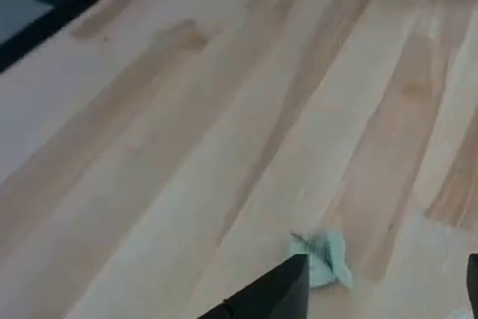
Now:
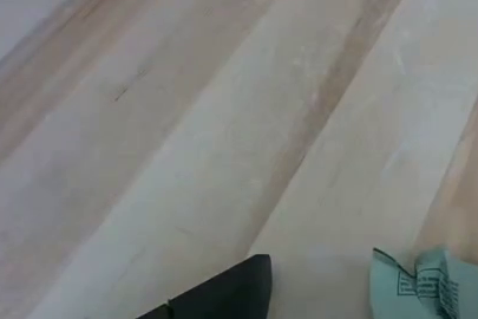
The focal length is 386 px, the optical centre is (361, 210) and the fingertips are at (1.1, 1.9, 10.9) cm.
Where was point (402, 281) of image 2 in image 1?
[307, 248]
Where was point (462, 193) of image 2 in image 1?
[341, 206]
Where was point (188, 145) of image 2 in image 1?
[182, 186]
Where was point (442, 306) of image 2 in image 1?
[327, 259]
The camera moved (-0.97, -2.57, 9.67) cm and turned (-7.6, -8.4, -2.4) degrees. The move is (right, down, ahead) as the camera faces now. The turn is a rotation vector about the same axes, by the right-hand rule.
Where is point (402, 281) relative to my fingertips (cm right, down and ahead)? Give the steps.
Same point in image 1: (307, 248)
Lens distortion: small
Without the rotation = (307, 248) rotated by (7.6, 8.4, 2.4) degrees = (364, 195)
Parallax in y = 195 − 281 = -86 px
Pixels from centre = 195 − 210 = -15 px
Depth = (focal length × move down − pixels from centre × move ahead) / parallax = (386 × (-2.57) − (-15) × 9.67) / (-86) = (-992.02 − (-145.05)) / (-86) = -846.97 / (-86) = 9.8 cm
Right of the camera = (x − centre x) × depth / focal length = (402 − 361) × 9.8 / 386 = 1.0 cm
Down from the camera = (y − centre y) × depth / focal length = (281 − 210) × 9.8 / 386 = 1.8 cm
From the fingertips = (right, down, depth) − fingertips = (1.0, 1.8, 9.8) − (1.1, 1.9, 10.9) = (-0.1, -0.1, -1.1) cm
Between the fingers? yes
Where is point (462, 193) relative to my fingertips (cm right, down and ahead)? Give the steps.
Same point in image 1: (341, 206)
Lens distortion: small
Without the rotation = (341, 206) rotated by (7.6, 8.4, 2.4) degrees = (399, 155)
Parallax in x = 399 − 462 = -63 px
Pixels from centre = 399 − 361 = 38 px
Depth = (focal length × move right − pixels from centre × move ahead) / parallax = (386 × (-0.97) − 38 × 9.67) / (-63) = (-374.42 − 367.46) / (-63) = -741.88 / (-63) = 11.8 cm
Right of the camera = (x − centre x) × depth / focal length = (462 − 361) × 11.8 / 386 = 3.1 cm
Down from the camera = (y − centre y) × depth / focal length = (193 − 210) × 11.8 / 386 = -0.5 cm
From the fingertips = (right, down, depth) − fingertips = (3.1, -0.5, 11.8) − (1.1, 1.9, 10.9) = (2.0, -2.4, 0.9) cm
Between the fingers? no
